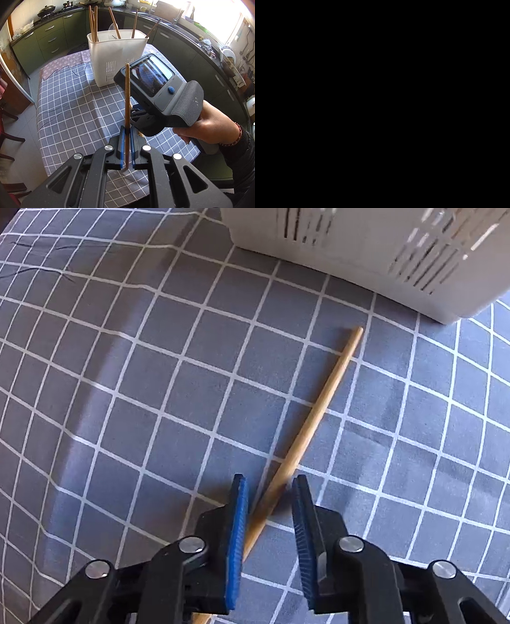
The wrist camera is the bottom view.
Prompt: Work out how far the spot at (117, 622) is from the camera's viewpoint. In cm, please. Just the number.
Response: 6.1

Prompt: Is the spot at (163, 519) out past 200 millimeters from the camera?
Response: No.

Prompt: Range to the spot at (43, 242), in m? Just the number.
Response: 0.157

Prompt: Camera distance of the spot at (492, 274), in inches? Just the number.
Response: 3.3

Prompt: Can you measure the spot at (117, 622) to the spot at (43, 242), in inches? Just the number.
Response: 9.3

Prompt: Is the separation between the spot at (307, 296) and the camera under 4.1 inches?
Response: No.

